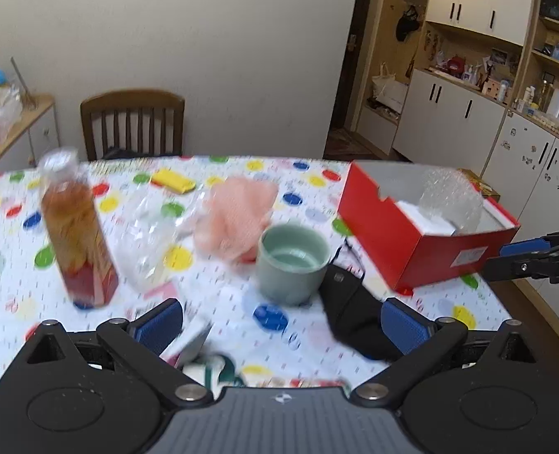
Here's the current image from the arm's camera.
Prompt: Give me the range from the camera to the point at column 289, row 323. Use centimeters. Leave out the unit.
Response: 36.6

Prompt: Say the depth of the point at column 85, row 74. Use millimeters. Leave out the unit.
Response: 964

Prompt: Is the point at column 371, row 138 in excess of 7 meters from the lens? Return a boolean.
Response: false

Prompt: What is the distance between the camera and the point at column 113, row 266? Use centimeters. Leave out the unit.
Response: 35.7

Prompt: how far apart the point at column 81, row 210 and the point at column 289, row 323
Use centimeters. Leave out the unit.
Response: 27.1

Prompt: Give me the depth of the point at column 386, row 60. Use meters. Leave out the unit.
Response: 2.808

